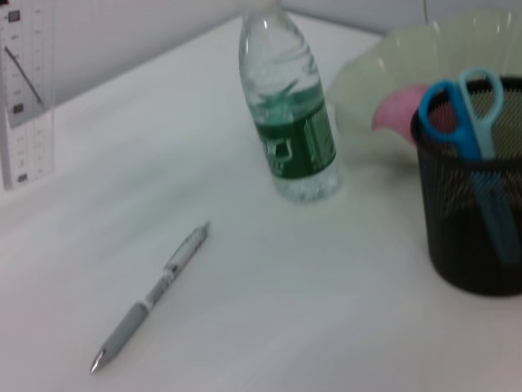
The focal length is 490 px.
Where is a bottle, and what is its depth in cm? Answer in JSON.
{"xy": [294, 122], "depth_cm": 37.5}
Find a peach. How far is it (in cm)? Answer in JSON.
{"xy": [397, 114], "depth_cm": 39.5}
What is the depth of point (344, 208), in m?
0.410
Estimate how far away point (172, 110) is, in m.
0.664
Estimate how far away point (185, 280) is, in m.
0.396
